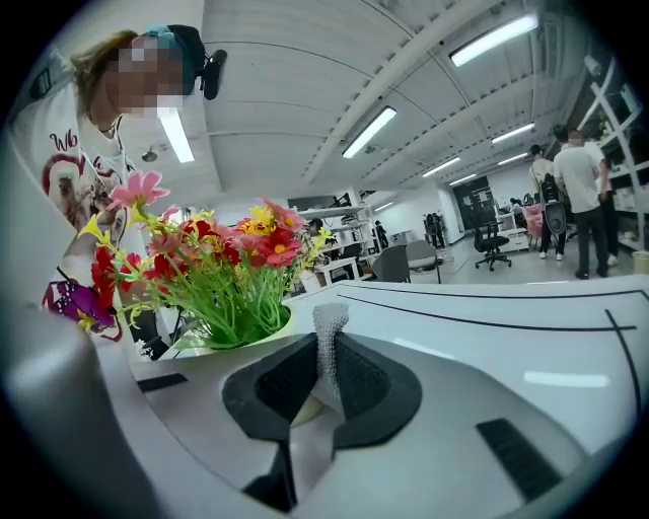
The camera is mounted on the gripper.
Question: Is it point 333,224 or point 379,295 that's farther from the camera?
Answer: point 333,224

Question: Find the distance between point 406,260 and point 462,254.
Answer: 2.97 metres

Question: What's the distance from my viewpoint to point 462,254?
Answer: 3.12 metres

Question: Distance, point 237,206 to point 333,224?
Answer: 3.29 metres

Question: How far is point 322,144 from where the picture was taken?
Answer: 2.52 metres

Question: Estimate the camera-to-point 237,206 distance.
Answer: 4.58 metres

